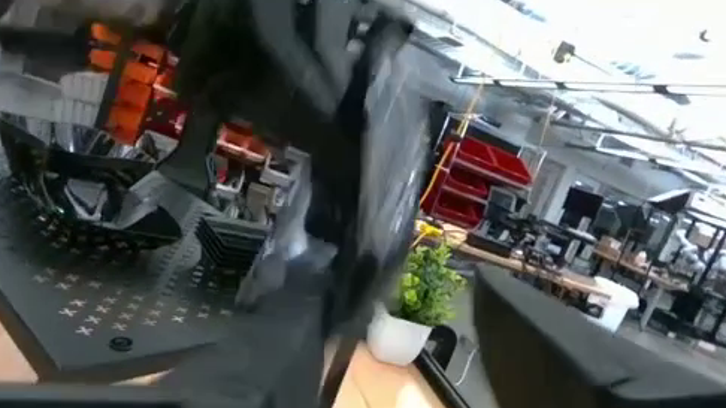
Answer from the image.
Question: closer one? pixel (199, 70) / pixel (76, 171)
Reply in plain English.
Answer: Going with pixel (199, 70).

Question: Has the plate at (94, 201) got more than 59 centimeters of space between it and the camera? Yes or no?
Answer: No

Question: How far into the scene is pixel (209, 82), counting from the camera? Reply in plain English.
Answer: The depth is 18.3 centimeters.

